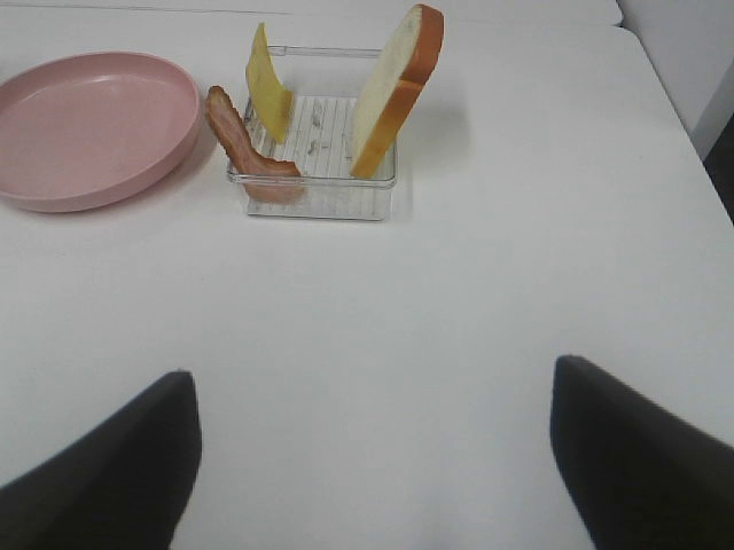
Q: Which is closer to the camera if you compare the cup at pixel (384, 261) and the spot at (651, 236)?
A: no cup visible
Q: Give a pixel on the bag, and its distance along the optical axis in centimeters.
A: bag not visible
